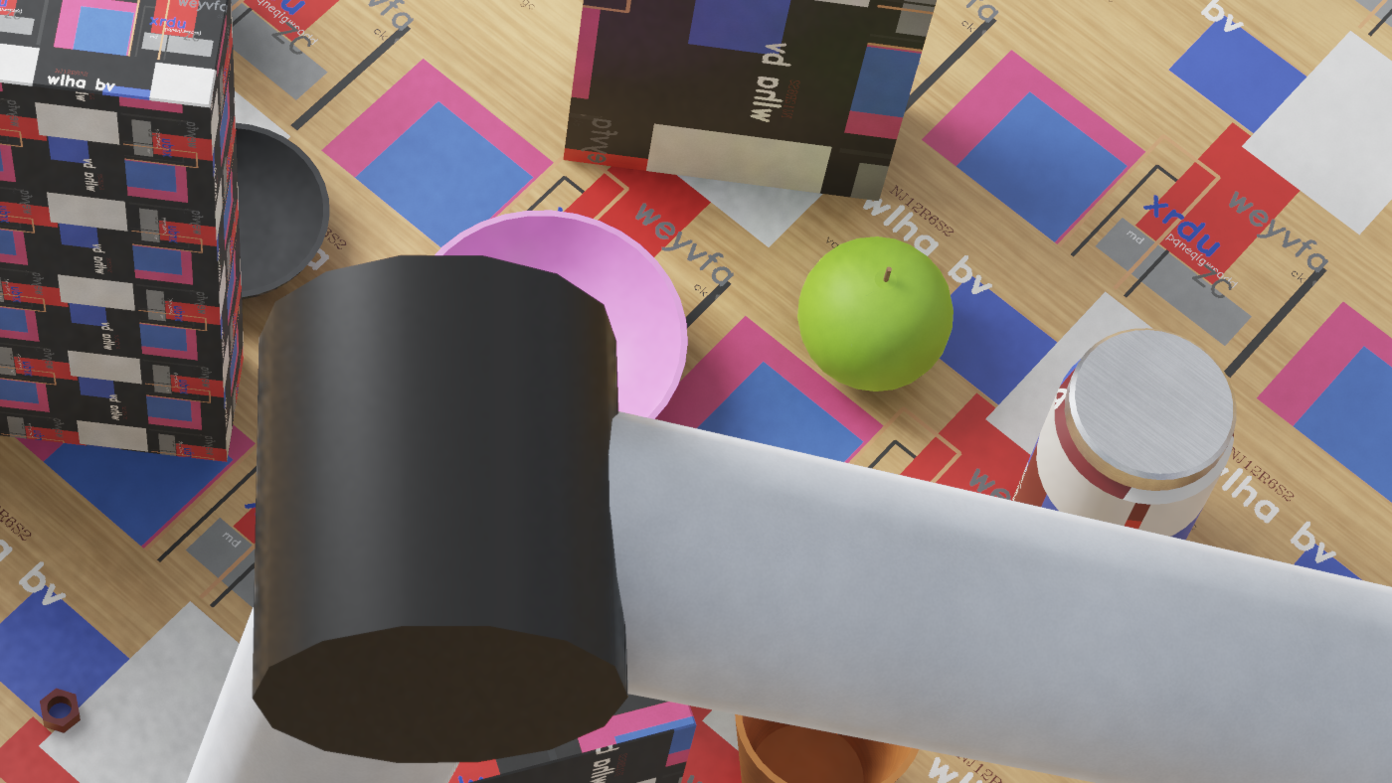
The camera sees the jar at (1134,434) at a depth of 1.52 metres.
The distance of the nut at (60,699) from the surface at (1029,486) is about 0.44 metres.
Depth-wise, of the surface at (1194,377) and the surface at (1329,754), the nearer is the surface at (1329,754).
The distance from the surface at (1329,754) to the jar at (1134,434) is 0.53 metres.
The surface at (1141,329) is at a depth of 1.54 metres.
The depth of the nut at (60,699) is 1.55 metres.
The distance from the camera to the surface at (1084,507) is 1.54 metres.
